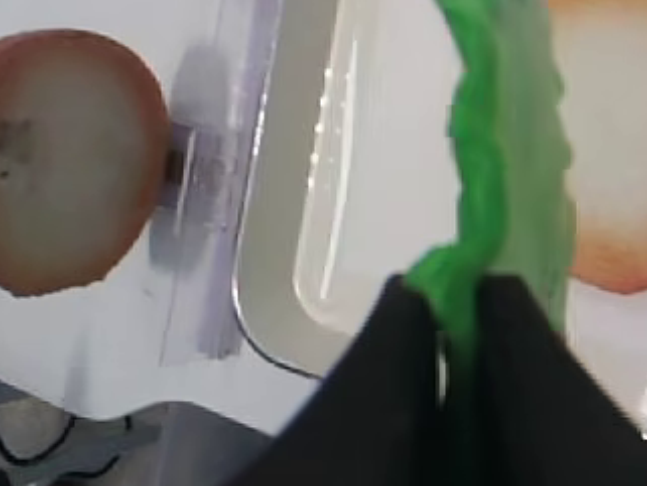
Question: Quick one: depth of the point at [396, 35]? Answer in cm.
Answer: 34.5

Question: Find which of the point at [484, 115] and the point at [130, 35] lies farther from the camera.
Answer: point at [130, 35]

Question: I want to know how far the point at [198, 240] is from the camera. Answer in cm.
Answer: 39.7

